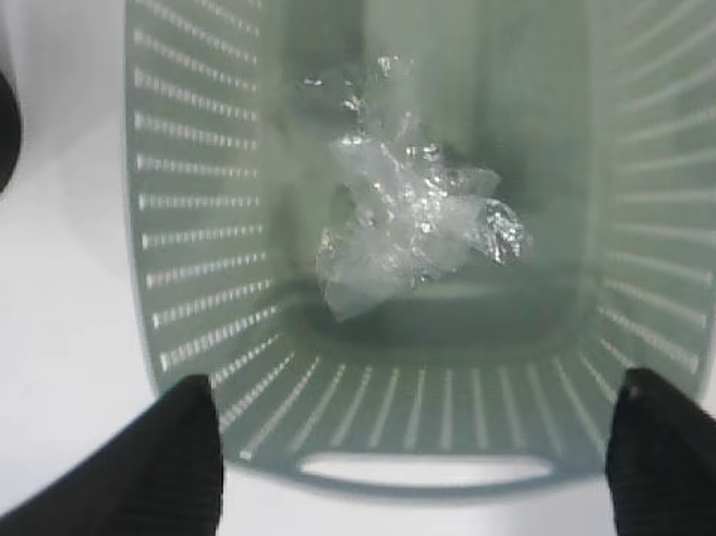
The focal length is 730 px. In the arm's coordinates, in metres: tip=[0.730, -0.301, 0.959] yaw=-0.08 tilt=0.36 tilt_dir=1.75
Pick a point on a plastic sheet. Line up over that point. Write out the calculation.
Plastic sheet: pixel (408, 222)
Spot straight below the gripper: (441, 271)
Error right in the image ≈ -0.012 m
Error up in the image ≈ 0.018 m
Image right, in the arm's axes = (cos(yaw), sin(yaw)) = (cos(-0.08), sin(-0.08)) = (0.997, -0.080)
Image up, in the arm's axes = (-sin(yaw), cos(yaw)) = (0.080, 0.997)
Move = error right * image right + error up * image up = -0.012 * (0.997, -0.080) + 0.018 * (0.080, 0.997) = (-0.011, 0.019) m
Goal = tip + move = (0.730, -0.301) + (-0.011, 0.019) = (0.719, -0.282) m
Distance to move = sqrt((-0.011)^2 + 0.019^2) = 0.022 m
Lined up before moving (within 0.02 m)? 0.022 >= 0.02, so no
